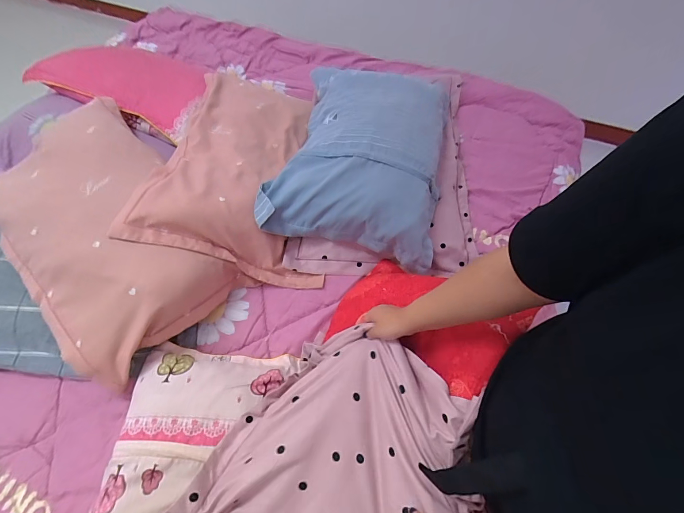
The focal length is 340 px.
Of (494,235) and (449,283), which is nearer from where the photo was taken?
(449,283)

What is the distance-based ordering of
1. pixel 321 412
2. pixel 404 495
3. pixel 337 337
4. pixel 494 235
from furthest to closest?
pixel 494 235
pixel 337 337
pixel 321 412
pixel 404 495

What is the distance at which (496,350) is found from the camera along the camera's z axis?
1.686 feet

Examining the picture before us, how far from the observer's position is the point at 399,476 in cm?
52.1

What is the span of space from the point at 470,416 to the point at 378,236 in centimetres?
42.4

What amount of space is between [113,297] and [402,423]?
0.596 meters

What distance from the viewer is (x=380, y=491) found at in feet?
1.732

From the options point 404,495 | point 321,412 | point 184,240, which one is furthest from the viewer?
point 184,240

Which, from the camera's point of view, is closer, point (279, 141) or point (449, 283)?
point (449, 283)

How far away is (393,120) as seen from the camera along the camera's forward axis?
831mm

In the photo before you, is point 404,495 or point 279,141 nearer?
point 404,495

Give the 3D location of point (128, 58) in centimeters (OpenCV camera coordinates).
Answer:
(-63.9, -59.4, 100.8)

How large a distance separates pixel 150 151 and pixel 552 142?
3.675 feet

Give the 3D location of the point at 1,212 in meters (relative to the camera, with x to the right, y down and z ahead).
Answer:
(-0.750, -0.098, 0.740)

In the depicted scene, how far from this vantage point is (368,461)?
54.7cm

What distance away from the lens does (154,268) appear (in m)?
0.696

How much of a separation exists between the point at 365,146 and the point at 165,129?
1.871 feet

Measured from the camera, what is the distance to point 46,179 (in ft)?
2.365

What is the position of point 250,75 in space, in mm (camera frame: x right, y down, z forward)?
(-337, -667, 1243)

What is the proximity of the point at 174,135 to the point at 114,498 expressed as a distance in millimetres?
823

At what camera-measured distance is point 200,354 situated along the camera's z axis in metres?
0.749

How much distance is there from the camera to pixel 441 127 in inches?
37.23

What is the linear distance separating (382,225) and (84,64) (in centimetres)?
100.1
